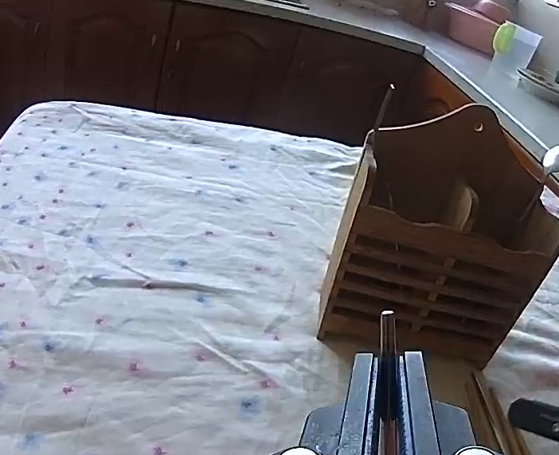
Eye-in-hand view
Using depth, how far is the spot at x=9, y=429 from the spot at x=102, y=164?
A. 0.47 meters B. 0.31 meters
Answer:
B
how far away is the spot at x=190, y=248 from the camera in this shot
A. 1.89 meters B. 0.88 meters C. 0.41 meters
Answer:
C
Quick one: depth of the spot at x=9, y=429?
A. 0.24 meters B. 0.48 meters C. 0.12 meters
Answer:
A
